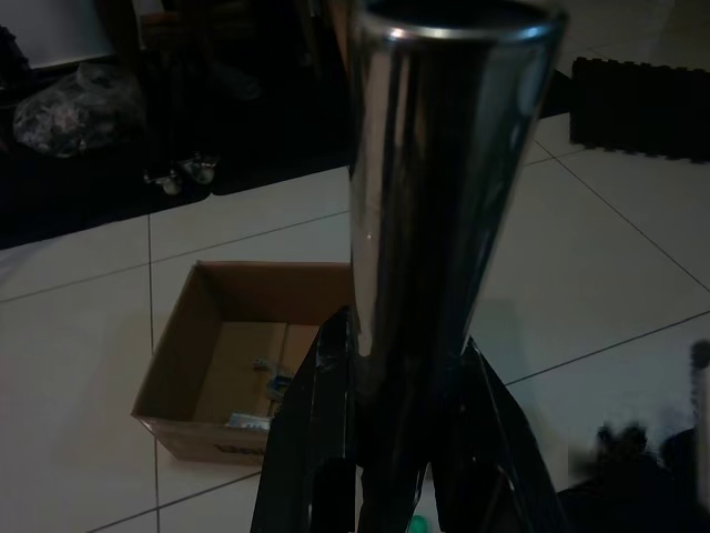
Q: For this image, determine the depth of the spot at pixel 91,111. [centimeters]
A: Looks like 113.2 centimeters.
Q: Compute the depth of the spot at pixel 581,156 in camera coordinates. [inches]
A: I'd say 41.6 inches.
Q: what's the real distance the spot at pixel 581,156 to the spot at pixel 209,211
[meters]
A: 0.899 meters or so.
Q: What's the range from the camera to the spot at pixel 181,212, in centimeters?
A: Maybe 101.2 centimeters.
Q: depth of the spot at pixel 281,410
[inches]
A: Somewhere near 2.7 inches.
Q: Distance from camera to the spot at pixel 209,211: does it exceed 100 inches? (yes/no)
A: No.
